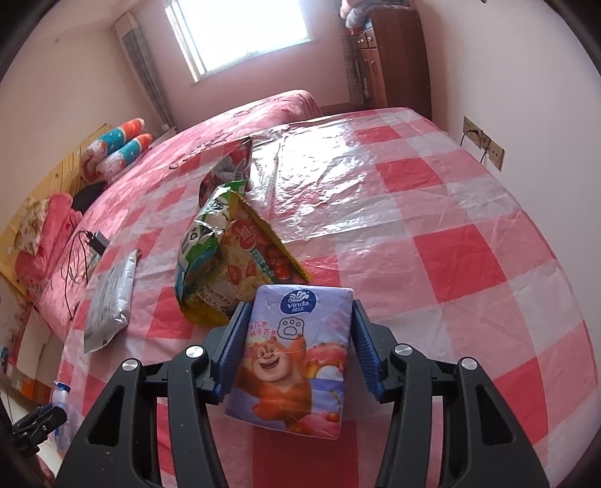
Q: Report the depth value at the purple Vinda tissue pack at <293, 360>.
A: 9.2 centimetres, roughly.
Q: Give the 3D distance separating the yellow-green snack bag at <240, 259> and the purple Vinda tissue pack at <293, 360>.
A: Somewhere around 7.2 centimetres.
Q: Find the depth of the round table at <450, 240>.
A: That's 14.2 centimetres.
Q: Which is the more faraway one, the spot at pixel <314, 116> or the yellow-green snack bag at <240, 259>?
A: The spot at pixel <314, 116>, it's more distant.
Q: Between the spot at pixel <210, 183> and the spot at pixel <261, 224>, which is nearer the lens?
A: The spot at pixel <261, 224> sits closer.
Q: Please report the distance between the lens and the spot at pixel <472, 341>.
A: That's 9.5 centimetres.
